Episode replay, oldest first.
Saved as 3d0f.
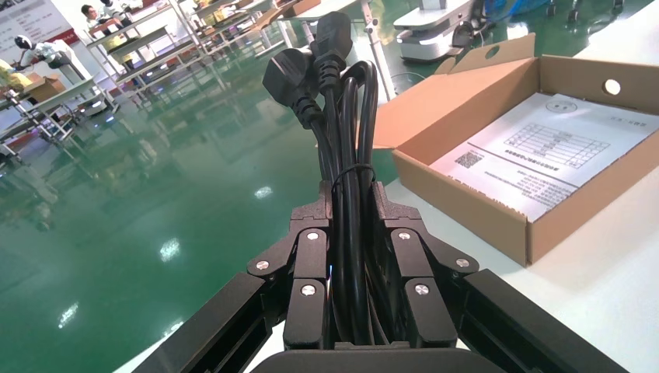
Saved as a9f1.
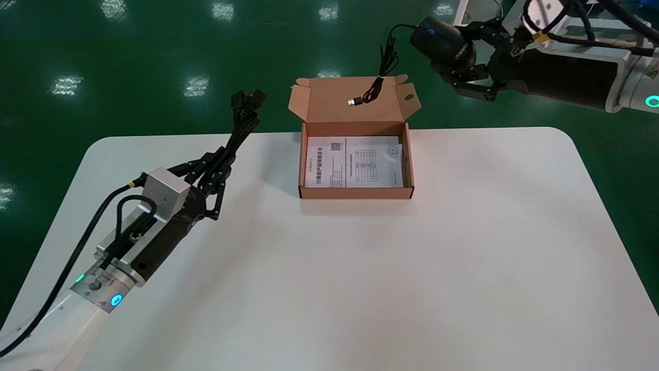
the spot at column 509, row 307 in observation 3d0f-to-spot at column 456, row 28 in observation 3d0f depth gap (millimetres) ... 1932
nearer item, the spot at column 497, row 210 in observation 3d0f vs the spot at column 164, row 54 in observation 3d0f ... spot at column 497, row 210 in observation 3d0f
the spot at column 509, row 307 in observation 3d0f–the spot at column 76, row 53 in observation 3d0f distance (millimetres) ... 5626
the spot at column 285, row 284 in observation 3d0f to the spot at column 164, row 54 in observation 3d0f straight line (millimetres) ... 5271
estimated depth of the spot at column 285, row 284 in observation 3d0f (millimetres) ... 109
